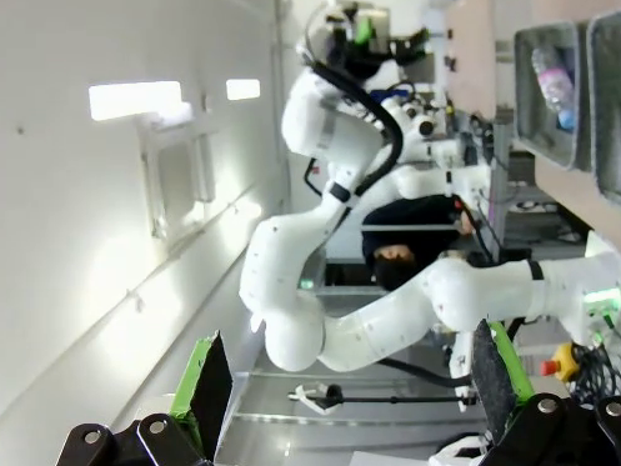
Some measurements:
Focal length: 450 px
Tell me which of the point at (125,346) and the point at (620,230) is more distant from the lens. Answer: The point at (125,346), it's more distant.
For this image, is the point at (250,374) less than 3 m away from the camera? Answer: no
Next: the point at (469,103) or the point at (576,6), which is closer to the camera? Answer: The point at (576,6) is closest.
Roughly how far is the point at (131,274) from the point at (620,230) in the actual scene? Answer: 2.45 m
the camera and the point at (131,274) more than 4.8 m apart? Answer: no
